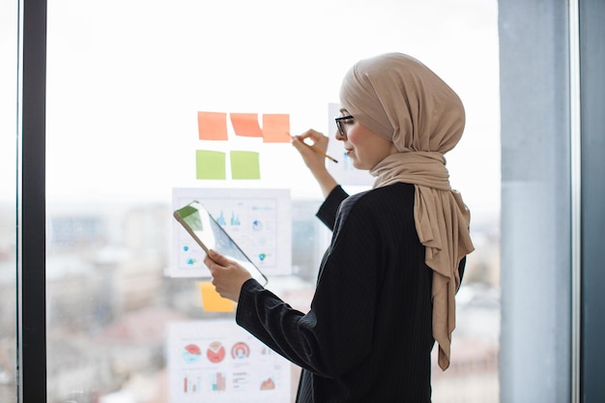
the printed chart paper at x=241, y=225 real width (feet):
1.0
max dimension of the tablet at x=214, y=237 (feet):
0.8
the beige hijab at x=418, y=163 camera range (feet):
5.2
